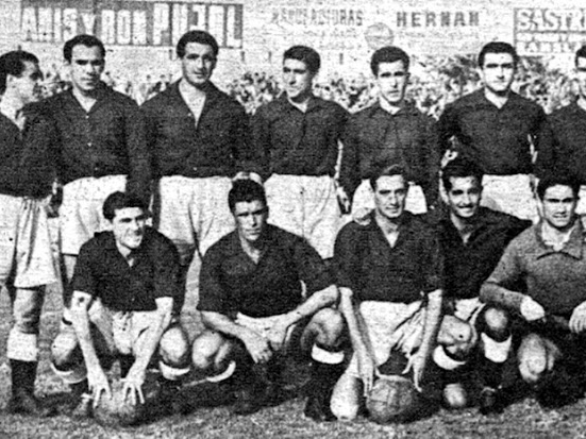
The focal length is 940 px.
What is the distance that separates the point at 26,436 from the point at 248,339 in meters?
0.93

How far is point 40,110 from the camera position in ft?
13.6

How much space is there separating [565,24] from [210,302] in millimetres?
2453

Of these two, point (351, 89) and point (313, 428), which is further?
point (351, 89)

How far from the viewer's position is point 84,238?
432 cm

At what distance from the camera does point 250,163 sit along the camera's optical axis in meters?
4.62

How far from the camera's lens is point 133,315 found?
4.02 meters

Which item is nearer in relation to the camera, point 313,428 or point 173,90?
point 313,428

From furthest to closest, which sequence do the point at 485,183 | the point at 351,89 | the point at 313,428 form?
the point at 351,89, the point at 485,183, the point at 313,428

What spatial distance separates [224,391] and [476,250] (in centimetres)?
125

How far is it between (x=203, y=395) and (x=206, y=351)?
324mm

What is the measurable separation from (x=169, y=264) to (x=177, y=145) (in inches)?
29.5

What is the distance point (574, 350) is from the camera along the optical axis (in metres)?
3.95

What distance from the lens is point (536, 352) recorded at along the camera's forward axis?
384 cm

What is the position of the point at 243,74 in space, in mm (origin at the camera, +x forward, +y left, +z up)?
(5312, 281, 814)

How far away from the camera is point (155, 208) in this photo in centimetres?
448

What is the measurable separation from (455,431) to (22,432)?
1.67 m

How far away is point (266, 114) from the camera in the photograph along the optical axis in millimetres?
4662

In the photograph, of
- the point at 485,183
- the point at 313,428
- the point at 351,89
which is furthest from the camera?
the point at 351,89

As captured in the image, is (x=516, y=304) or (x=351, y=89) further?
(x=351, y=89)

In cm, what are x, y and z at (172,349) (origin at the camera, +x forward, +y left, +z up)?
(382, 49, -52)

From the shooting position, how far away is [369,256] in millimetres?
3993

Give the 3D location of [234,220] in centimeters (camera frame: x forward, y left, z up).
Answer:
(429, 27, 0)
